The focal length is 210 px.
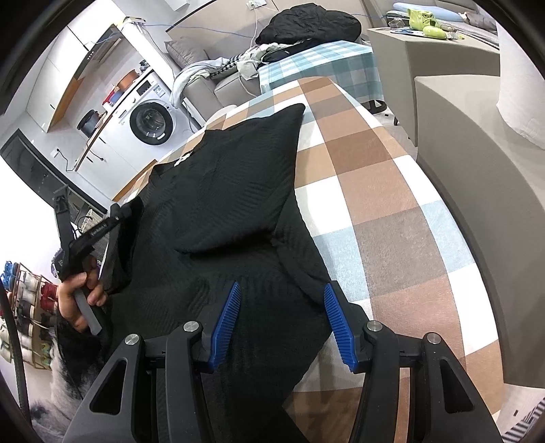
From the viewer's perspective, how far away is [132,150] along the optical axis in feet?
5.72

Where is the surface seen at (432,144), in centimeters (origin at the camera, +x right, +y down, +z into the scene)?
(21.8, -13.0, 22.2)

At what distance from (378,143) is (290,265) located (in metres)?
0.18

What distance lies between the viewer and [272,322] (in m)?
0.15

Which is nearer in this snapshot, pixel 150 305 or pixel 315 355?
pixel 315 355

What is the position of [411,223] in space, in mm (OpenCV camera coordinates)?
(116, -10, 161)

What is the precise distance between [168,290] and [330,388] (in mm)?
203

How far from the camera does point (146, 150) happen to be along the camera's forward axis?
1.78 metres

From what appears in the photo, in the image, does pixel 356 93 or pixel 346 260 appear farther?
pixel 356 93

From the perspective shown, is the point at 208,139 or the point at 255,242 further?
the point at 208,139

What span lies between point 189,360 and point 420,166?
39.7 cm

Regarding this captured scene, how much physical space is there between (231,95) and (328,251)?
5.504 ft

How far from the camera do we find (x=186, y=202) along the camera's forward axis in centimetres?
31.5

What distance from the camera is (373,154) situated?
0.704 feet

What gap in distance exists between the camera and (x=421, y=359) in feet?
0.19

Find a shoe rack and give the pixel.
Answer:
(27, 307)

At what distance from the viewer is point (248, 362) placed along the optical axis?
0.442 feet

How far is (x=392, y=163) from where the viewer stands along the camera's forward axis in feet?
0.65

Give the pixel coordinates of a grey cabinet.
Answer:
(477,204)
